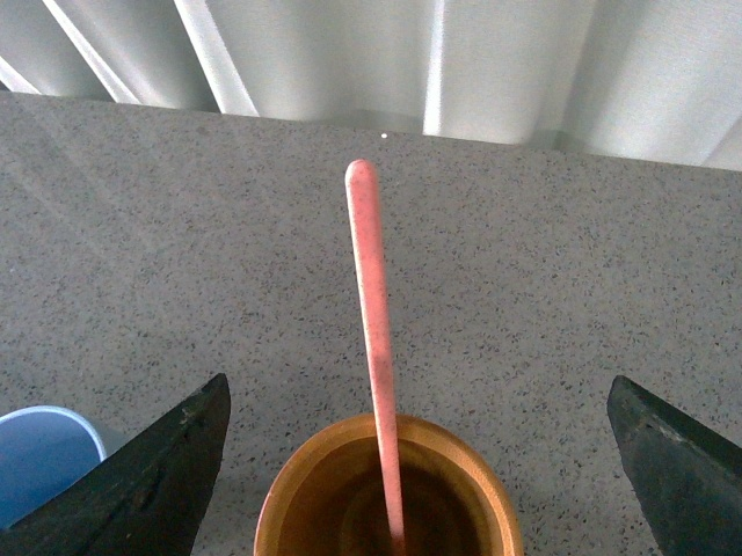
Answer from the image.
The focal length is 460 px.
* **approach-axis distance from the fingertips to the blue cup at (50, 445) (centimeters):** 6.9
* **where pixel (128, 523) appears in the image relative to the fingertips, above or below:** below
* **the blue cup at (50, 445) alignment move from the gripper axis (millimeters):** 157 left and 101 down
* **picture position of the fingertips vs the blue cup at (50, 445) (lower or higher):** higher
